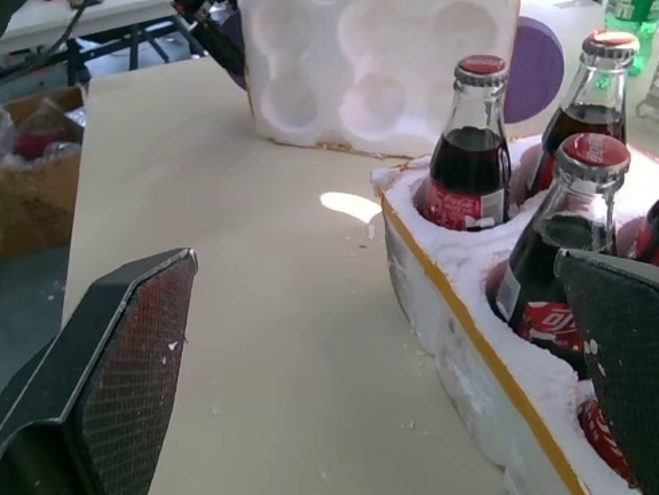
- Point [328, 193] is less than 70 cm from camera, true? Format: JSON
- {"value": true}
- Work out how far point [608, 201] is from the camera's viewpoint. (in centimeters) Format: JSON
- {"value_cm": 22.2}
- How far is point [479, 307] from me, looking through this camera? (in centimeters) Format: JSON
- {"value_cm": 26.5}
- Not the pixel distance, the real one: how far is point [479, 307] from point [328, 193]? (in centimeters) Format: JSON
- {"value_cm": 28.3}
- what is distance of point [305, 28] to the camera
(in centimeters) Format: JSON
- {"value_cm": 47.1}
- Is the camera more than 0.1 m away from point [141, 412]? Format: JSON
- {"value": false}
